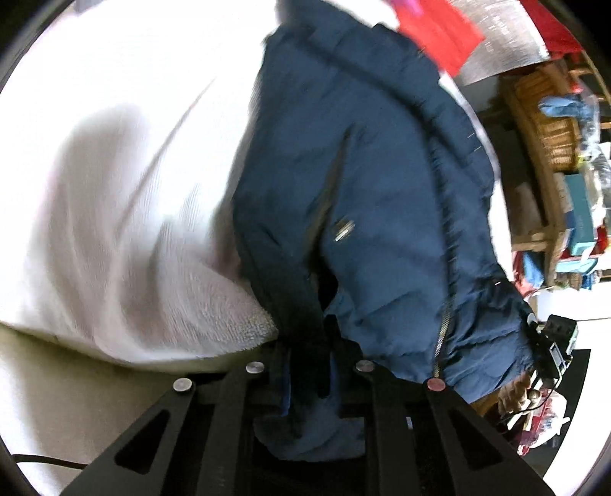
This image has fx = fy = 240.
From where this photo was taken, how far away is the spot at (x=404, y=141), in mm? 202
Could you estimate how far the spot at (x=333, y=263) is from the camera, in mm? 153
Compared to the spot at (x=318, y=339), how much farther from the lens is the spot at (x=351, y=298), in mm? 59
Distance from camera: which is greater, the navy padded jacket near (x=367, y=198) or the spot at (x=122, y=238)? navy padded jacket near (x=367, y=198)
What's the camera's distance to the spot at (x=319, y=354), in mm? 98
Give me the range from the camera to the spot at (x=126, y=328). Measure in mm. 107
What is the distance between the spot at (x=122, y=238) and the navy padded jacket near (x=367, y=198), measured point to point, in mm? 169
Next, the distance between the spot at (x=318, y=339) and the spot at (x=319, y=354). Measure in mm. 7
